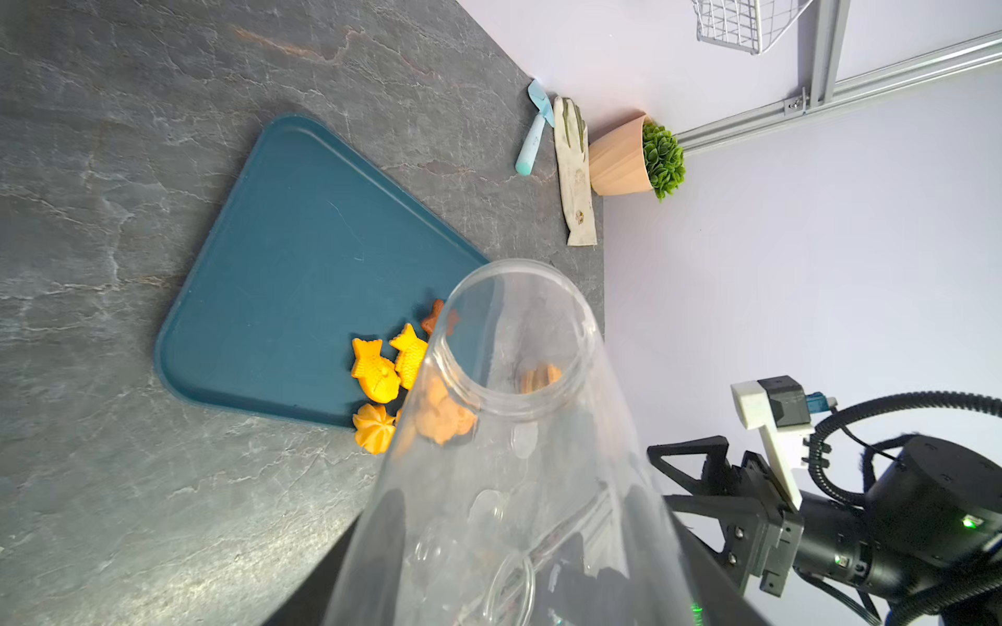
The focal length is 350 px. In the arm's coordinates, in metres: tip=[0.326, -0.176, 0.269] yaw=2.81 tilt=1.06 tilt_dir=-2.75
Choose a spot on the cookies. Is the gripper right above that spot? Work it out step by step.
Cookies: pixel (380, 368)
Going straight down, the gripper lands at: (216, 421)
Gap right in the image ≈ 0.112 m
Gap up in the image ≈ 0.033 m
Image right, in the arm's axes = (cos(yaw), sin(yaw)) = (cos(2.81), sin(2.81)) = (-0.946, 0.326)
Image up, in the arm's axes = (-sin(yaw), cos(yaw)) = (-0.326, -0.946)
Move = gap right × image right + gap up × image up = 0.112 × (-0.946, 0.326) + 0.033 × (-0.326, -0.946) = (-0.117, 0.005) m
New position = tip + move = (0.326, -0.176) + (-0.117, 0.005) = (0.209, -0.171) m
Length of the move = √((-0.117)² + 0.005²) = 0.117 m
Lined up (within 0.02 m)? 0.117 ≥ 0.02, so no
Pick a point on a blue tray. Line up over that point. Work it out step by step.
Blue tray: pixel (282, 260)
Going straight down, the gripper lands at: (216, 421)
Gap right in the image ≈ 0.029 m
Gap up in the image ≈ 0.113 m
Image right, in the arm's axes = (cos(yaw), sin(yaw)) = (cos(2.81), sin(2.81)) = (-0.946, 0.326)
Image up, in the arm's axes = (-sin(yaw), cos(yaw)) = (-0.326, -0.946)
Move = gap right × image right + gap up × image up = 0.029 × (-0.946, 0.326) + 0.113 × (-0.326, -0.946) = (-0.064, -0.097) m
New position = tip + move = (0.326, -0.176) + (-0.064, -0.097) = (0.262, -0.273) m
Length of the move = √((-0.064)² + (-0.097)²) = 0.116 m
Already lined up (within 0.02 m)? 0.116 ≥ 0.02, so no
